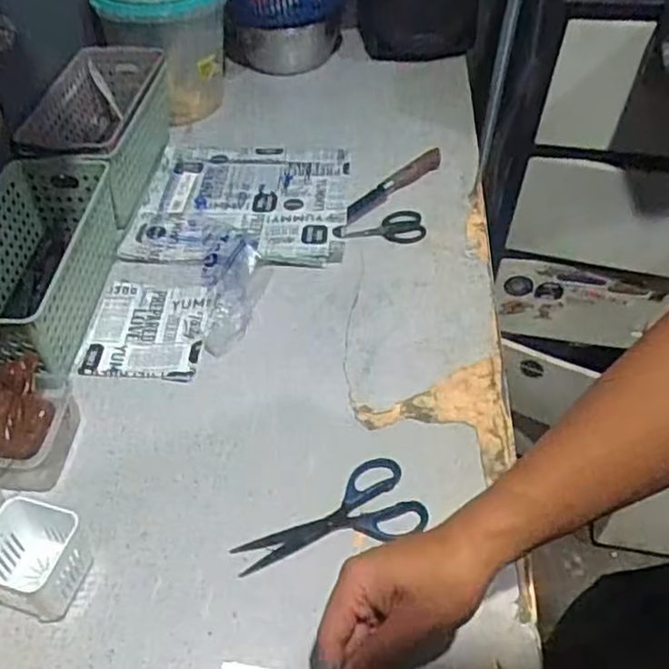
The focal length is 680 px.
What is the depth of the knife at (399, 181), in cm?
96.5
